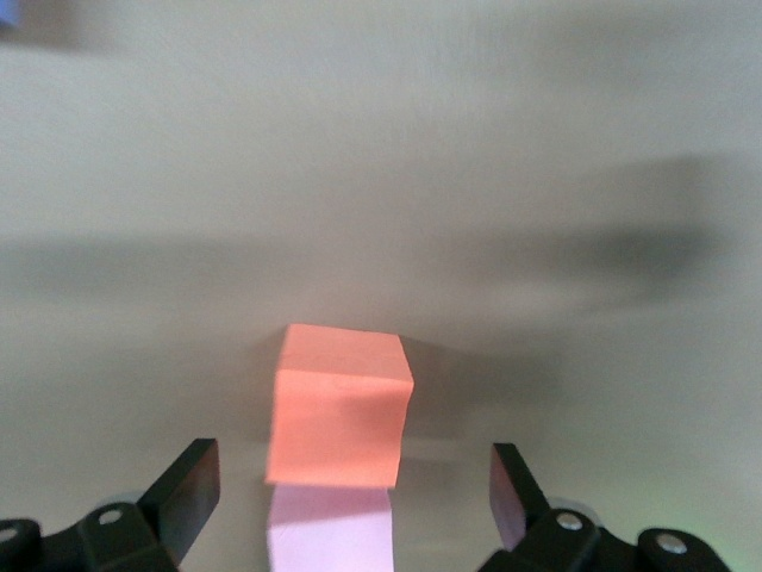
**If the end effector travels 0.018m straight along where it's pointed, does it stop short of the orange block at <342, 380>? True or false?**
True.

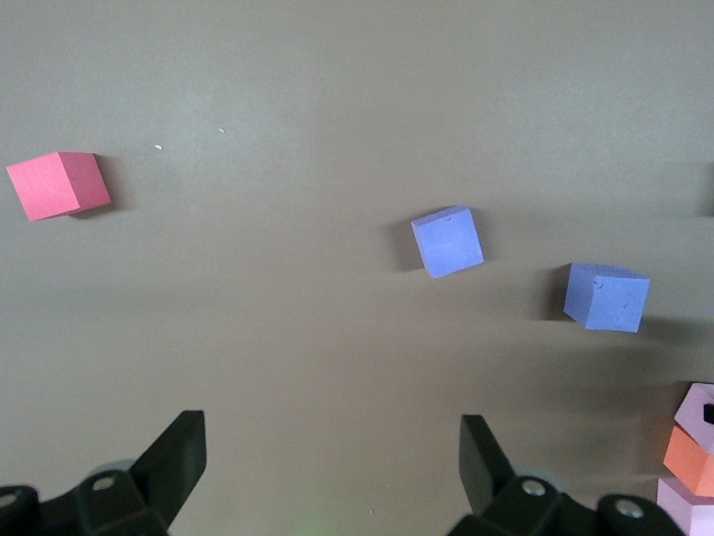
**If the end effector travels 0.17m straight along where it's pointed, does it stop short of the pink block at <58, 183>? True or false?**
True.

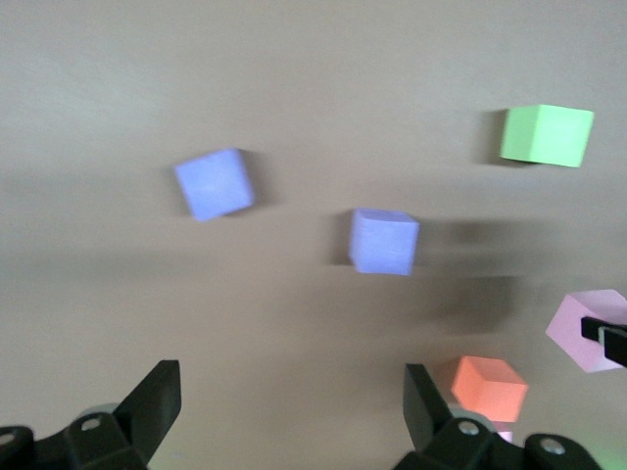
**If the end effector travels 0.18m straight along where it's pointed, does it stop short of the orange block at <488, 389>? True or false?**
True.

